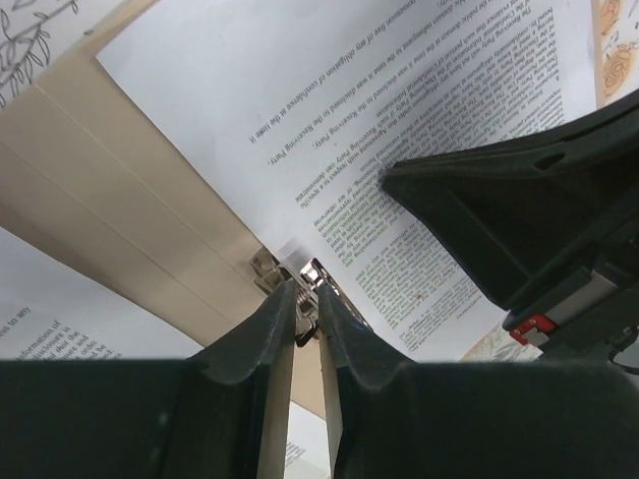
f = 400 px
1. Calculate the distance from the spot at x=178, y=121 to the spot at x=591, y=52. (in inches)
approx. 9.2 in
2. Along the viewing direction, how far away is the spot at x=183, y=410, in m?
approx. 0.035 m
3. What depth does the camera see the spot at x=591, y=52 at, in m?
approx. 0.232 m
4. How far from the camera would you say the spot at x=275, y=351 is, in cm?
approx. 8.5 cm
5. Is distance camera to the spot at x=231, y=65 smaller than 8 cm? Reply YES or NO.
NO
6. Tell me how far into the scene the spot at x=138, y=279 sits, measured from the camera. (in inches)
approx. 6.5 in
